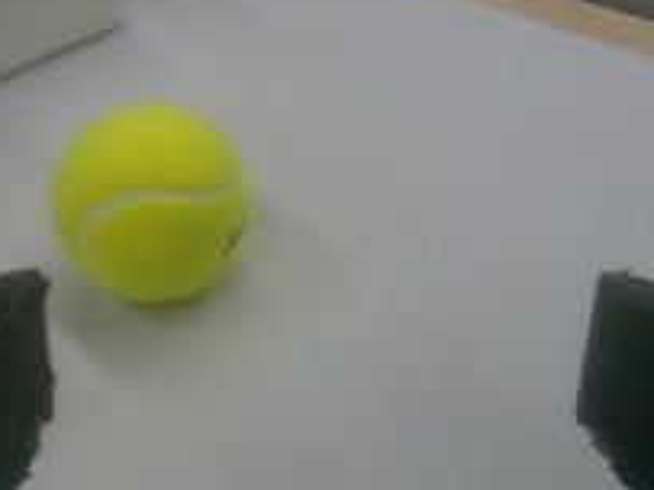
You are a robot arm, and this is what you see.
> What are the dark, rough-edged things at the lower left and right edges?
The gripper's fingers
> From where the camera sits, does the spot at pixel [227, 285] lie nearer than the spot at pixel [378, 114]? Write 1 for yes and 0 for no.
1
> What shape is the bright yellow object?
It is round, like a sphere.
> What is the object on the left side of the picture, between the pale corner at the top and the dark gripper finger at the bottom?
A tennis ball
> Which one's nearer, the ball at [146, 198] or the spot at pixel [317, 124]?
the ball at [146, 198]
